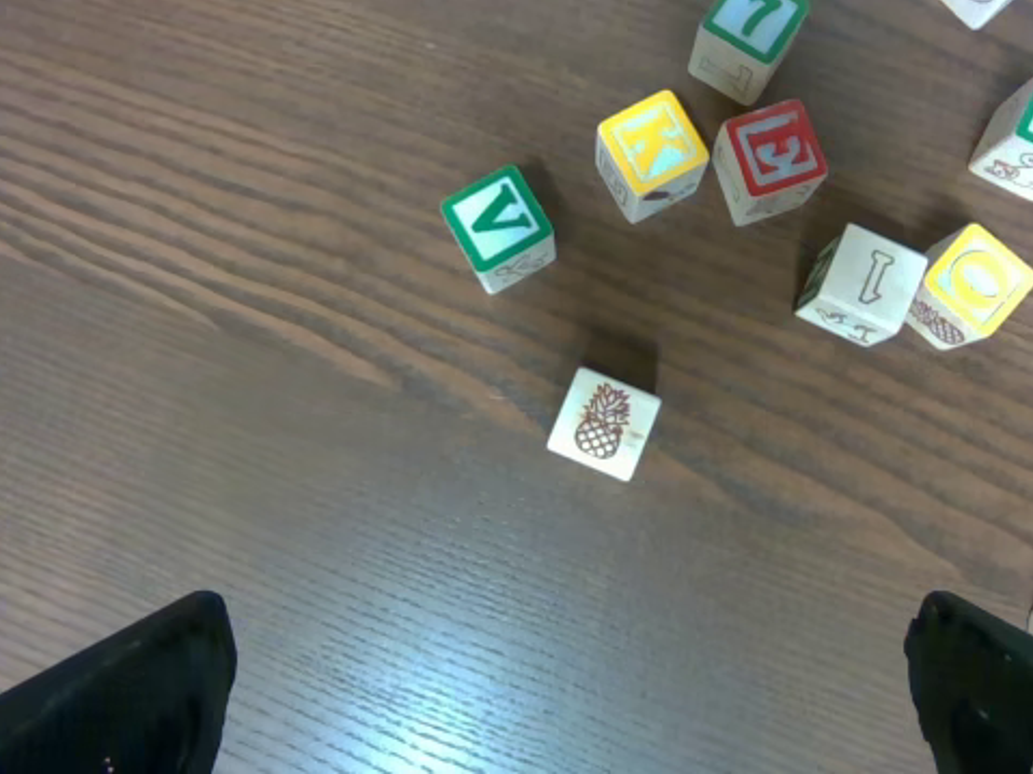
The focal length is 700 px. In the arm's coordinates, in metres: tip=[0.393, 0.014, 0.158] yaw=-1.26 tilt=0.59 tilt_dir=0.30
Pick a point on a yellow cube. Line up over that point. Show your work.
Yellow cube: at (978, 281)
Spot straight below the gripper: (559, 539)
Error right in the picture ≈ 0.142 m
Error up in the picture ≈ 0.088 m
Picture right, in the arm's axes = (cos(yaw), sin(yaw)) = (cos(-1.26), sin(-1.26)) = (0.306, -0.952)
Picture up, in the arm's axes = (-sin(yaw), cos(yaw)) = (0.952, 0.306)
Move = error right × picture right + error up × picture up = 0.142 × (0.306, -0.952) + 0.088 × (0.952, 0.306) = (0.127, -0.108) m
Goal = tip + move = (0.393, 0.014) + (0.127, -0.108) = (0.520, -0.094) m
Distance to move = √(0.127² + (-0.108)²) = 0.167 m
Already lined up (within 0.02 m)? 0.167 ≥ 0.02, so no
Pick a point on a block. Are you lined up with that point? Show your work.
Block: at (652, 151)
Spot straight below the gripper: (559, 539)
Error right in the picture ≈ 0.031 m
Error up in the picture ≈ 0.134 m
Picture right, in the arm's axes = (cos(yaw), sin(yaw)) = (cos(-1.26), sin(-1.26)) = (0.306, -0.952)
Picture up, in the arm's axes = (-sin(yaw), cos(yaw)) = (0.952, 0.306)
Move = error right × picture right + error up × picture up = 0.031 × (0.306, -0.952) + 0.134 × (0.952, 0.306) = (0.137, 0.011) m
Goal = tip + move = (0.393, 0.014) + (0.137, 0.011) = (0.530, 0.025) m
Distance to move = √(0.137² + 0.011²) = 0.137 m
Lined up (within 0.02 m)? 0.137 ≥ 0.02, so no
